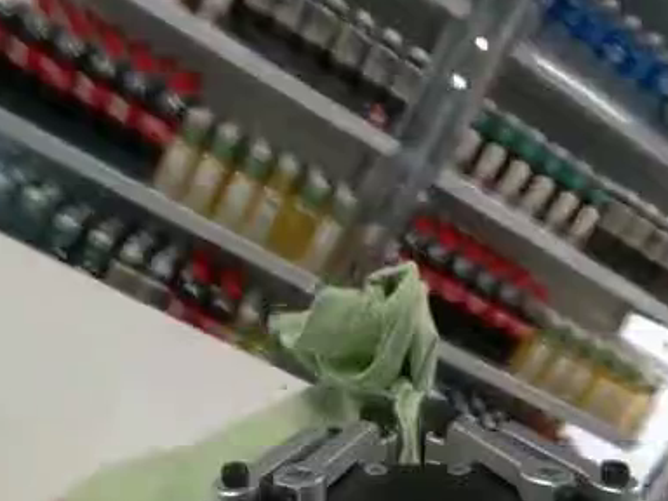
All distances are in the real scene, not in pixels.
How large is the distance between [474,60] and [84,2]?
95.9cm

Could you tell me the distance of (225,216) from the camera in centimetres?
129.2

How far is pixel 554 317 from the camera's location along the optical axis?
1432mm

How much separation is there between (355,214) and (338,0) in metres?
0.462

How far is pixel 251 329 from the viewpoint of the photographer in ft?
4.386

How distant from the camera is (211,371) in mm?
535

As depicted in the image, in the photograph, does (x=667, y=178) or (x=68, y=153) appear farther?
(x=667, y=178)

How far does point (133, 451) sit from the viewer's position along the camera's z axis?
383mm

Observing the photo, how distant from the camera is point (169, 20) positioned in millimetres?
1204

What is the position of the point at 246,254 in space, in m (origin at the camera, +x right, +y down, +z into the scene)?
(-0.194, 0.011, 1.299)

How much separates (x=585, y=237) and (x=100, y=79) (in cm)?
118.6

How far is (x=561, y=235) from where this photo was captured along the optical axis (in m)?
1.415

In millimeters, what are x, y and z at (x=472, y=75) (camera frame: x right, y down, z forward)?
(287, -361, 1184)

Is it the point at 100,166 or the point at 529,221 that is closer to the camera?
the point at 100,166

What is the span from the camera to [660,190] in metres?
1.658

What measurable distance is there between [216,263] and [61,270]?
2.795 feet

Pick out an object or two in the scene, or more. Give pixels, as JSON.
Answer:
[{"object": "pinched fabric", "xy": [374, 343]}]

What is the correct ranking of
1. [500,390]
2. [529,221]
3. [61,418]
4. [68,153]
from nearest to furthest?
[61,418]
[68,153]
[529,221]
[500,390]
